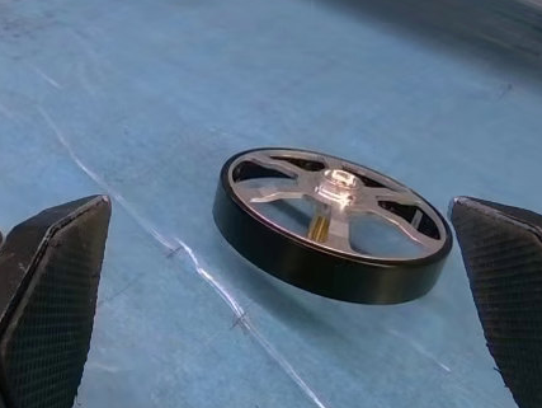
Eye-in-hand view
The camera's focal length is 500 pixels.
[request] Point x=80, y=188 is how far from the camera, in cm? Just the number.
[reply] 19.9
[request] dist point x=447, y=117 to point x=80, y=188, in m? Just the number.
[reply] 0.215
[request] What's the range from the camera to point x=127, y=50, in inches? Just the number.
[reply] 11.3
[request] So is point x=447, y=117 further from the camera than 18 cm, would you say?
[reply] yes
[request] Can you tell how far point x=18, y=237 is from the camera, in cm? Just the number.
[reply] 7.6
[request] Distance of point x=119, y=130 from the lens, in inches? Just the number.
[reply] 9.2
